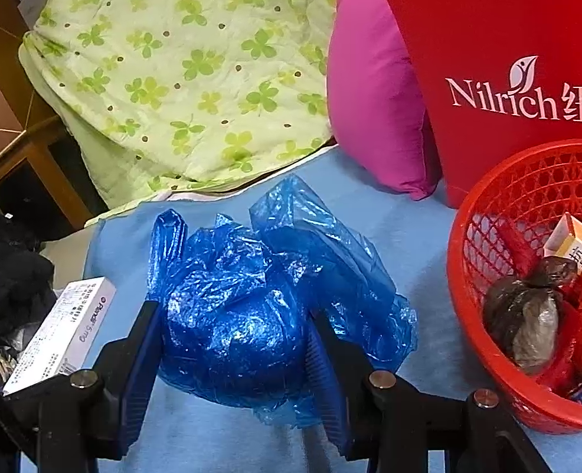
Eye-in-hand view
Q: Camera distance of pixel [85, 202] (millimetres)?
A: Approx. 1115 millimetres
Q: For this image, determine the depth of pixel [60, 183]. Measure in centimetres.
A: Approx. 102.1 centimetres
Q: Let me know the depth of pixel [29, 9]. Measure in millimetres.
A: Approx. 2691 millimetres
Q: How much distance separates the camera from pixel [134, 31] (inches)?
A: Approx. 37.0 inches
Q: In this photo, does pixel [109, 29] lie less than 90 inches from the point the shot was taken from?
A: Yes
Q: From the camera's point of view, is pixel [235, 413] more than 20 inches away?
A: No
